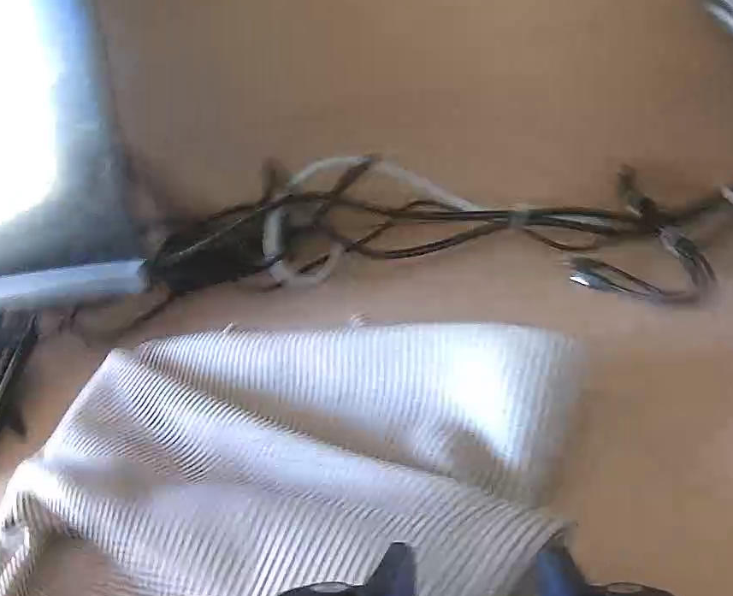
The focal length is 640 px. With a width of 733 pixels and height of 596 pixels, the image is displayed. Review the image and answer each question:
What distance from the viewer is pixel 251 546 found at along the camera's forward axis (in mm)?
222

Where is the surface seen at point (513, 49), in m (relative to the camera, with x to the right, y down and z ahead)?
(0.097, -0.182, 0.424)

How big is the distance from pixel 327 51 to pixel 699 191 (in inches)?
11.81

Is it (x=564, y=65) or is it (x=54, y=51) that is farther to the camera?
(x=564, y=65)

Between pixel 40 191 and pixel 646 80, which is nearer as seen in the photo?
pixel 40 191

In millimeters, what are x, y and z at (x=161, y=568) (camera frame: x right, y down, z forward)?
(-87, 103, 231)

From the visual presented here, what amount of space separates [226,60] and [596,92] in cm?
28.5

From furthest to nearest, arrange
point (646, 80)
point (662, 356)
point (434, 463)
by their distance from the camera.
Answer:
1. point (646, 80)
2. point (662, 356)
3. point (434, 463)

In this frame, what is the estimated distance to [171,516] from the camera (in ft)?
0.811

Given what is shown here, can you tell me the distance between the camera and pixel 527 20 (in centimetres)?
41.2

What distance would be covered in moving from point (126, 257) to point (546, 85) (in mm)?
304

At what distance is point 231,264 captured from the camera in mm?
506

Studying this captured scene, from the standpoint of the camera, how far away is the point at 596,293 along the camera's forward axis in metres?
0.386

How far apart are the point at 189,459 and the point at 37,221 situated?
0.177m

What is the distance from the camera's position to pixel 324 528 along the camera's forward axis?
0.217 m

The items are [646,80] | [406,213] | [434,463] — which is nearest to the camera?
[434,463]

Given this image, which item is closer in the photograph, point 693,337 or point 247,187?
point 693,337

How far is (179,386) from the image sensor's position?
32.3cm

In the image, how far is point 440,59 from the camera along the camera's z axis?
44.3 centimetres

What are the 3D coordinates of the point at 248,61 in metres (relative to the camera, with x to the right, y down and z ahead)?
(-0.099, -0.189, 0.479)

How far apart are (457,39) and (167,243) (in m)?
0.292

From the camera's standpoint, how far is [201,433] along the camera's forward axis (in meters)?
0.293

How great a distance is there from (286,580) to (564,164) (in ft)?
1.203
